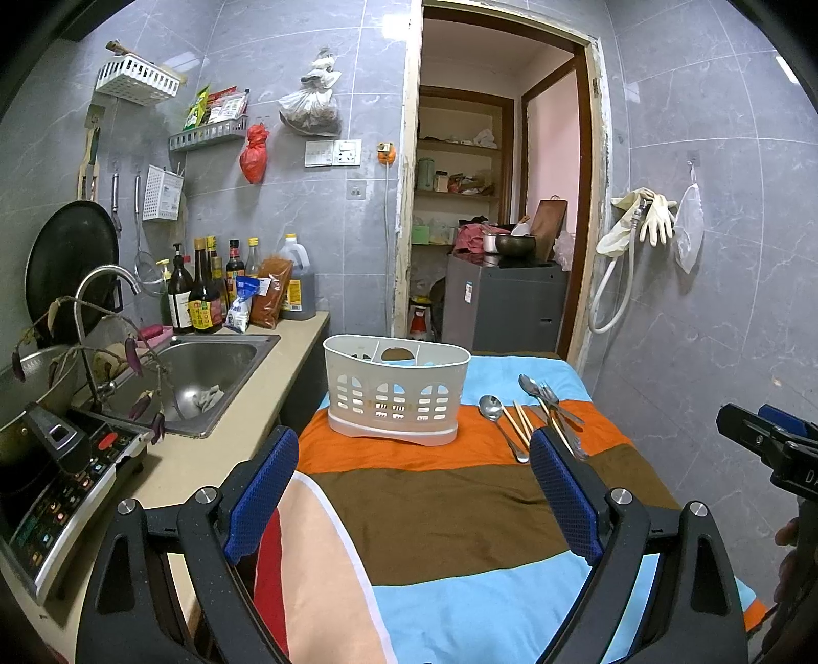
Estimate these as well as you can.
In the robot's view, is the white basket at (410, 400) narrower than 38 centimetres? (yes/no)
yes

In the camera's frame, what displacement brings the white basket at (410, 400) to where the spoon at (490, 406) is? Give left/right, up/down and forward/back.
right 13.1 centimetres, down 3.3 centimetres and forward 11.1 centimetres

